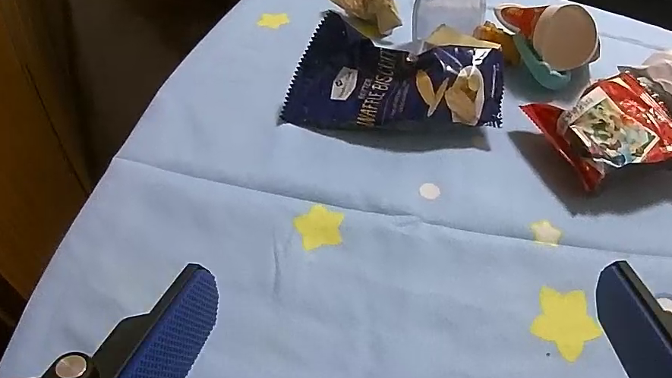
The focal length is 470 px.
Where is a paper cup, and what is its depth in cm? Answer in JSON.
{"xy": [556, 34], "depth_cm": 32.7}
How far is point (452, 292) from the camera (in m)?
0.213
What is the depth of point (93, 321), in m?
0.172
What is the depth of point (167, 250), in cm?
20.8
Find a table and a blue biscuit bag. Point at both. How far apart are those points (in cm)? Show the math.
Table: at (336, 341), depth ≈ 18.8 cm
Blue biscuit bag: at (397, 87), depth ≈ 28.7 cm
Difference in the image plane ≈ 12.2 cm
Depth difference = 28.7 − 18.8 = 9.9 cm
Distance = √(difference in the image plane² + depth difference²) = √(12.2² + 9.9²) = 15.7 cm
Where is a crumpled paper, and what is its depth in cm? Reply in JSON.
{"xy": [368, 4], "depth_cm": 36.2}
